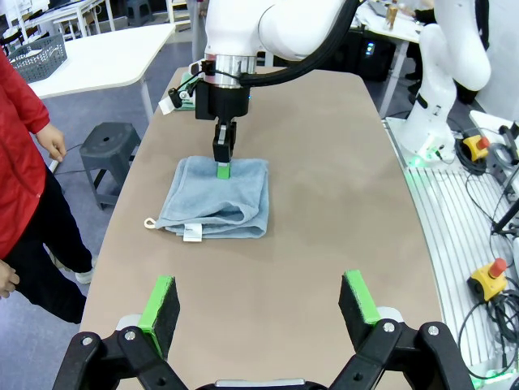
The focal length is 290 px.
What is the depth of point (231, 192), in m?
0.554
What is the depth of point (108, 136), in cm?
134.6
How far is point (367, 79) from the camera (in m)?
2.577
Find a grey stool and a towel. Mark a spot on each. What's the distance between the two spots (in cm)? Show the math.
Grey stool: at (139, 14), depth ≈ 324.8 cm
Towel: at (229, 207), depth ≈ 52.6 cm
Difference across the image ≈ 300.6 cm
Depth difference = 324.8 − 52.6 = 272.2 cm
Straight-line distance = √(difference across the image² + depth difference²) = √(300.6² + 272.2²) = 405.5 cm
